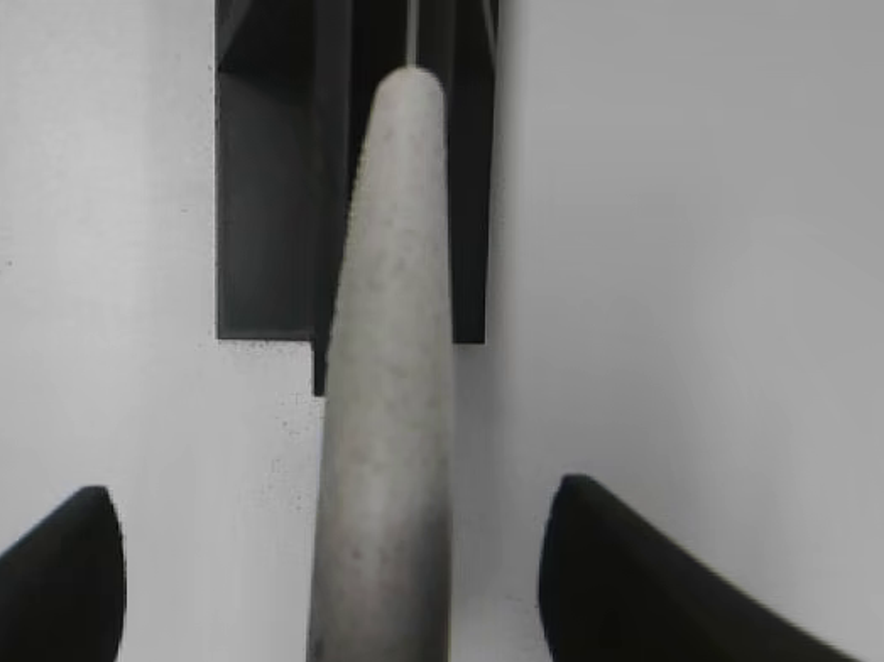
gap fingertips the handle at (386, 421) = 0.03 metres
